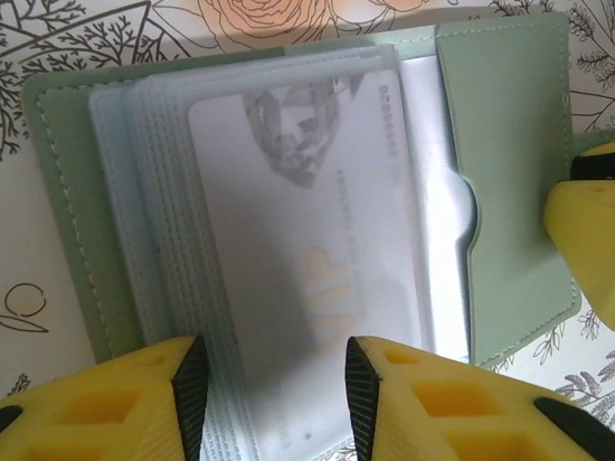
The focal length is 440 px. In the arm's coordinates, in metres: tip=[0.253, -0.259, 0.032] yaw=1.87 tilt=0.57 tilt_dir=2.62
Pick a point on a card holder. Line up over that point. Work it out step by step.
Card holder: pixel (505, 152)
Spot straight below the gripper: (268, 348)
Gap right in the image ≈ 0.083 m
Gap up in the image ≈ 0.044 m
Image right, in the arm's axes = (cos(yaw), sin(yaw)) = (cos(1.87), sin(1.87)) = (-0.295, 0.956)
Image up, in the arm's axes = (-sin(yaw), cos(yaw)) = (-0.956, -0.295)
Move = gap right × image right + gap up × image up = 0.083 × (-0.295, 0.956) + 0.044 × (-0.956, -0.295) = (-0.067, 0.066) m
New position = tip + move = (0.253, -0.259) + (-0.067, 0.066) = (0.186, -0.193) m
Length of the move = √((-0.067)² + 0.066²) = 0.094 m
Lined up before the move (within 0.02 m)? 0.094 ≥ 0.02, so no
